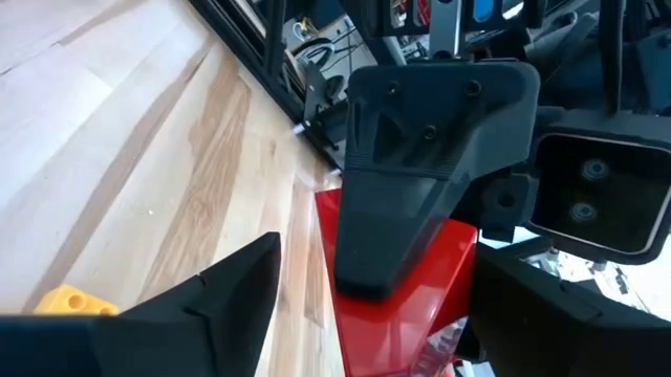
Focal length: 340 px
1. How far are the pincers' tips from the yellow brick (meters)?
approximately 0.161 metres
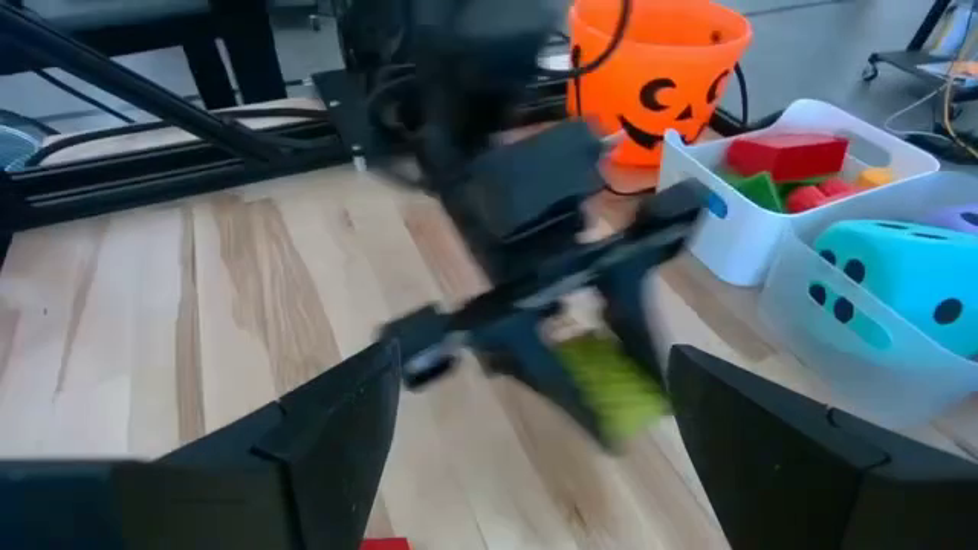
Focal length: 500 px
2. How far are the pincers' tips from the teal die (meters)?
approximately 0.305 metres
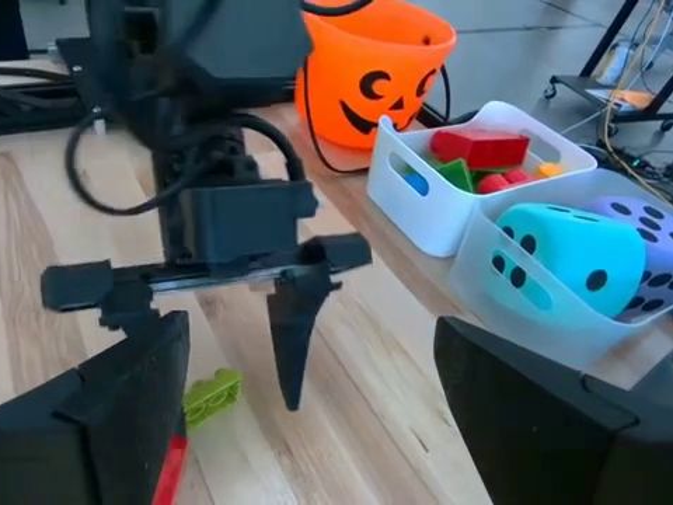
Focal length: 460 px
3. How far are the pincers' tips from the white bin at pixel x=571, y=334 (meters)?
approximately 0.293 metres
